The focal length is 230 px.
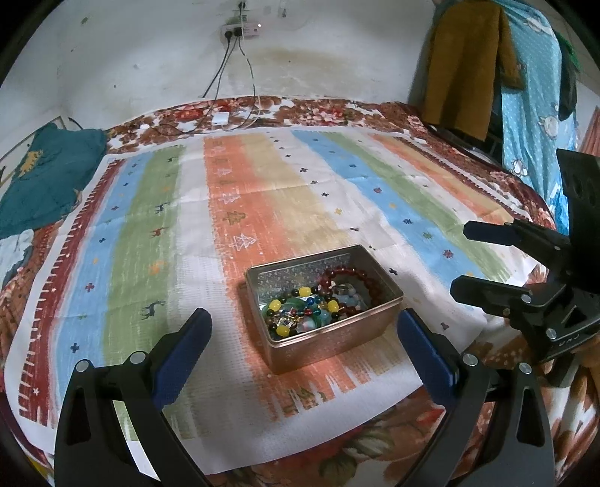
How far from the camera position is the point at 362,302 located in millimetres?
272

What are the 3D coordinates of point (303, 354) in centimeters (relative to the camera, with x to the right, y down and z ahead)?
(-0.1, 9.9, 19.7)

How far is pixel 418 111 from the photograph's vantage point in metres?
1.103

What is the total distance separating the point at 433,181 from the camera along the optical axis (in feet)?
2.080

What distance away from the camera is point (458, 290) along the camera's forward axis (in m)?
0.113

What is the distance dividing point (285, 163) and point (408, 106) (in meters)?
1.076

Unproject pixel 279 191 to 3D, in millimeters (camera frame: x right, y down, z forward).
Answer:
(-52, -117, 472)

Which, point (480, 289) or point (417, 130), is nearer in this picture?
point (480, 289)

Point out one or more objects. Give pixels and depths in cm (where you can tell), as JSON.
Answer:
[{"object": "open metal tin", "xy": [330, 339], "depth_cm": 19.8}, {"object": "striped cloth", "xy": [263, 195], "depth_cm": 45.5}, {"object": "dark red bead bracelet", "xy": [353, 279]}]

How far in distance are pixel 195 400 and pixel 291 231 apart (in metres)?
0.290

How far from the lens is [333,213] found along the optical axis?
43.4 centimetres

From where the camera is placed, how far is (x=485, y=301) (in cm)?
9.7

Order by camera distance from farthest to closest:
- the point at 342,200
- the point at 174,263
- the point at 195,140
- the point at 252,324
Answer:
the point at 195,140
the point at 342,200
the point at 174,263
the point at 252,324

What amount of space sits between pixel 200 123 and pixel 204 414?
0.986m

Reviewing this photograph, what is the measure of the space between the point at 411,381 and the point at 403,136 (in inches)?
44.53

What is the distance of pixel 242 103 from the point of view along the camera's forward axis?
2.989ft

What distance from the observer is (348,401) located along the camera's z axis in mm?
189

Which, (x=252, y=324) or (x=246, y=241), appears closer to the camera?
(x=252, y=324)
